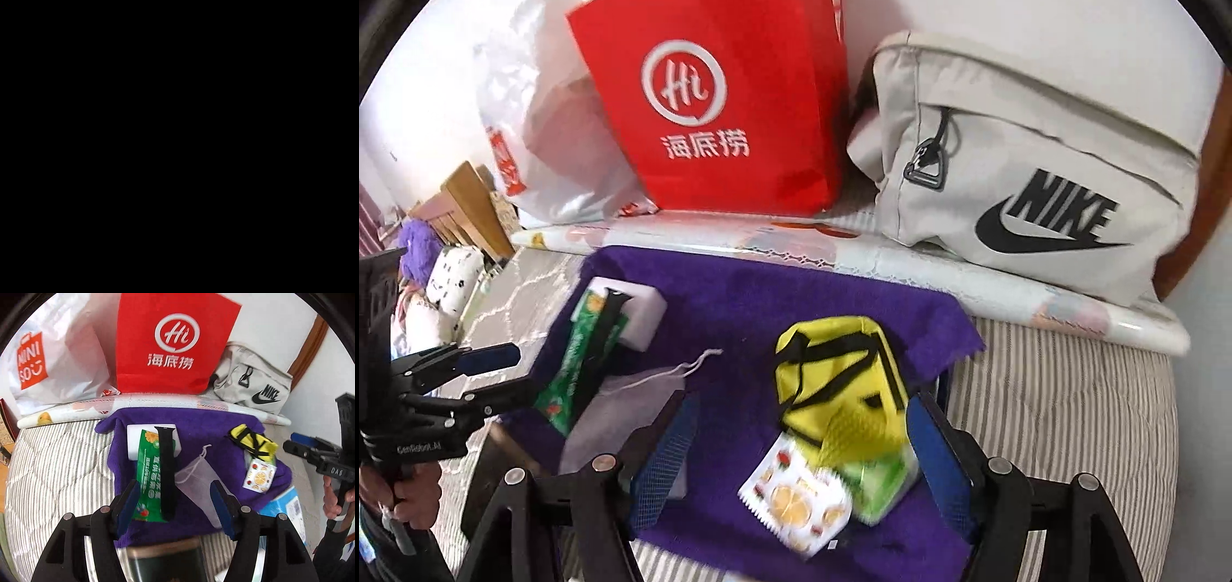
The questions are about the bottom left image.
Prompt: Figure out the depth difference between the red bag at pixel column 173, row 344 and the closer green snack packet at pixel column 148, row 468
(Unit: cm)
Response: 2.9

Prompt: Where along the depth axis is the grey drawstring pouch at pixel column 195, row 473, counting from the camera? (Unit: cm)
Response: 20.7

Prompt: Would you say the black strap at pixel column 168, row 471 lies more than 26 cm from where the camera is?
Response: No.

